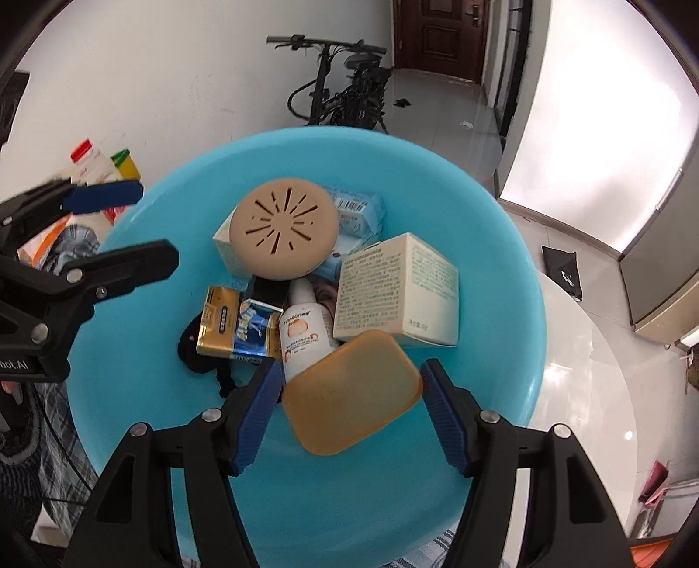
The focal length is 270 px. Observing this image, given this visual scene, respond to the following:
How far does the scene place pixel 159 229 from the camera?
7.39 inches

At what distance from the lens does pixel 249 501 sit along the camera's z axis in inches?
4.04

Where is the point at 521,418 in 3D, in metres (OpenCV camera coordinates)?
(0.069, 0.050, 0.081)

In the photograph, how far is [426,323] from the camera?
139mm

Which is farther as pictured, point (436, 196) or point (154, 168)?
point (154, 168)

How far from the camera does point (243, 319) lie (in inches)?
7.65

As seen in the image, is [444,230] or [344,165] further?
[344,165]

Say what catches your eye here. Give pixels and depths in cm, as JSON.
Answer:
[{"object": "round tan lid", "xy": [284, 227], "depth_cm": 18.2}, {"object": "flat orange soap-shaped block", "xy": [351, 393], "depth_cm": 10.9}, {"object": "big blue plastic bowl", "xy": [503, 245], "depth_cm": 13.6}]

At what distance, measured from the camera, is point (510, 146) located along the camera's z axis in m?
1.094

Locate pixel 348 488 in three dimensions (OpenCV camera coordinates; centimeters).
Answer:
(0.0, 9.9, 11.0)

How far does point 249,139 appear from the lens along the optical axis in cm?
20.8

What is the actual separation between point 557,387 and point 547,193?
1378 millimetres

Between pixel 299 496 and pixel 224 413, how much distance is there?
3.08 inches

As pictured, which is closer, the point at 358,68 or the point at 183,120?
the point at 183,120

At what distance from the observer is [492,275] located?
141 millimetres

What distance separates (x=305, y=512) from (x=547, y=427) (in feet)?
0.728

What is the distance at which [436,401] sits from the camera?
9.2 centimetres

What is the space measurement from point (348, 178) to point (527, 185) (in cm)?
137.3
